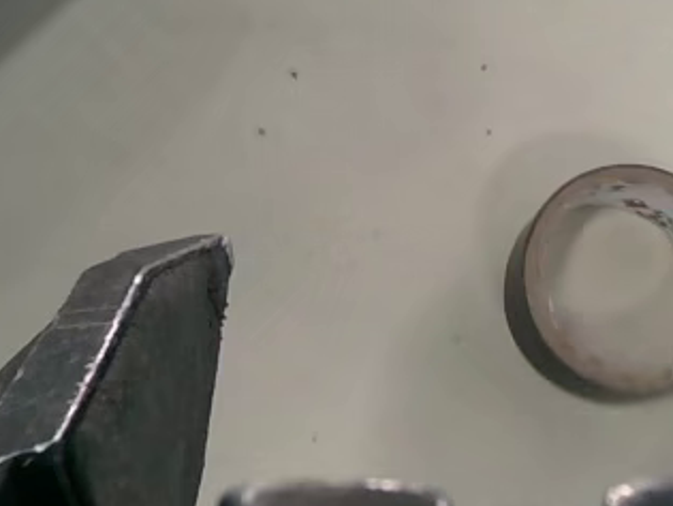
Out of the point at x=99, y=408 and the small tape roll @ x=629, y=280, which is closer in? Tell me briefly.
Closer: the point at x=99, y=408

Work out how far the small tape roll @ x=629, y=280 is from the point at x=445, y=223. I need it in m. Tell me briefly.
approx 0.047 m

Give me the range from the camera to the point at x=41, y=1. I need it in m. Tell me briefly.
Close to 0.211 m.

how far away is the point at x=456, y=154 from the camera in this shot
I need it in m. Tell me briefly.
The camera is 0.206 m from the point at x=456, y=154.

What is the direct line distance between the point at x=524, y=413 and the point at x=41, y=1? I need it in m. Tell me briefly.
It's about 0.151 m.

